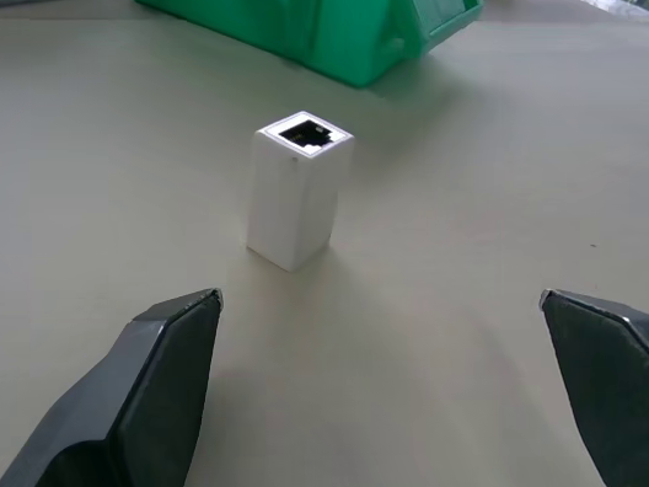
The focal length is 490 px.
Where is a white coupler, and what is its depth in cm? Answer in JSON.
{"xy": [298, 188], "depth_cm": 11.5}
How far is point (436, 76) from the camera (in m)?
0.264
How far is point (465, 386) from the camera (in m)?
0.115
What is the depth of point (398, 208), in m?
0.165
